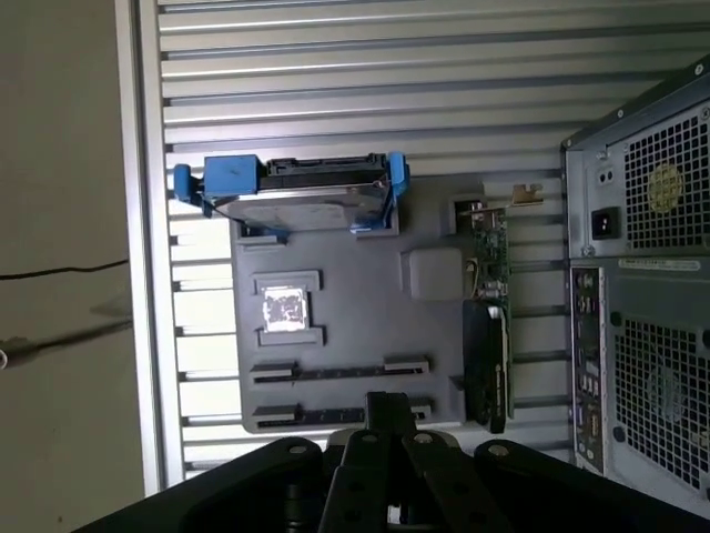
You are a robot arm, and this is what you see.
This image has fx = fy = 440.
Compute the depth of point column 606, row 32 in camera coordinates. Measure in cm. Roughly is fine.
37 centimeters
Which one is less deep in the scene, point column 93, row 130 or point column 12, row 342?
Point column 12, row 342
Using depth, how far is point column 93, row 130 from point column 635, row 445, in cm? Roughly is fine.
135 centimeters
